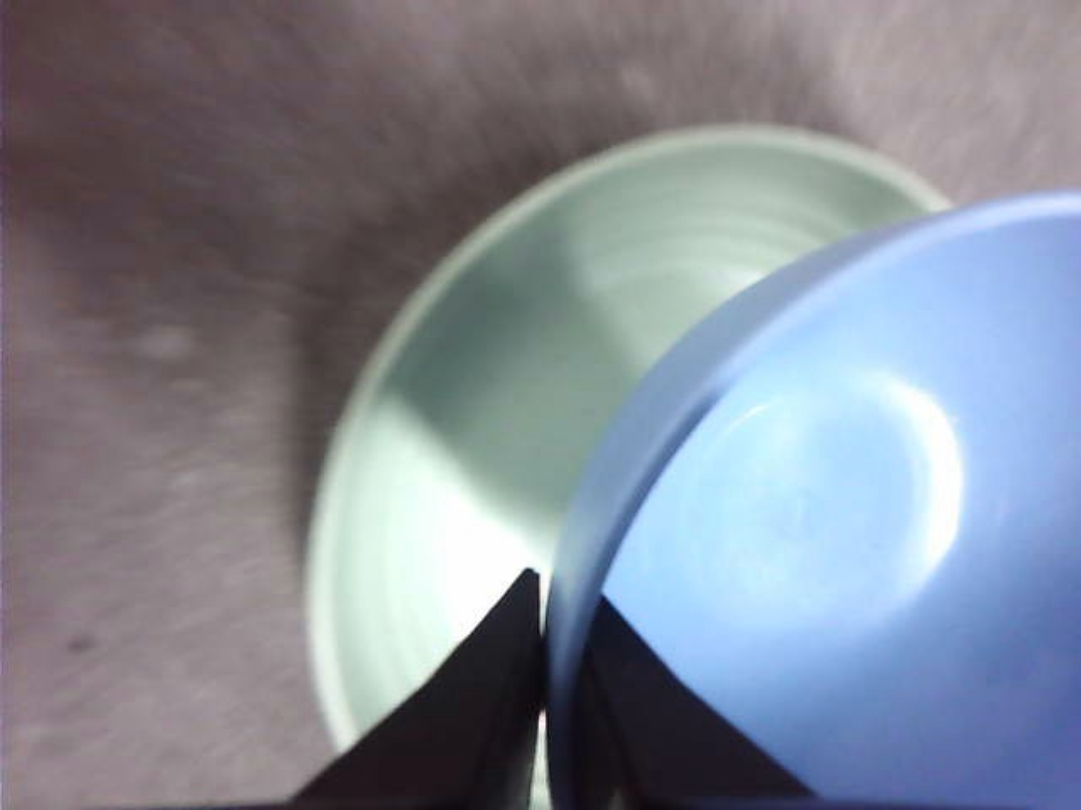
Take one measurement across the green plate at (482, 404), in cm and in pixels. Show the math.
Real span ≈ 15.2 cm
Edges: (308, 587), (804, 131)
Span in the image = √((804 - 308)² + (587 - 131)²) = 674 px
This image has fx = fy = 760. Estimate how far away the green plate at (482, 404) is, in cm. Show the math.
Distance from the camera = focal length × real span / span in the image = 760 × 15.2 / 674 = 17.1 cm
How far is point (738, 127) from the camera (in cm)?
20.0
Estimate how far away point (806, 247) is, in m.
0.199
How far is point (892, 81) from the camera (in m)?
0.213
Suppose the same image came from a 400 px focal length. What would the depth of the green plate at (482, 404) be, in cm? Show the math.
Distance from the camera = focal length × real span / span in the image = 400 × 15.2 / 674 = 9.0 cm
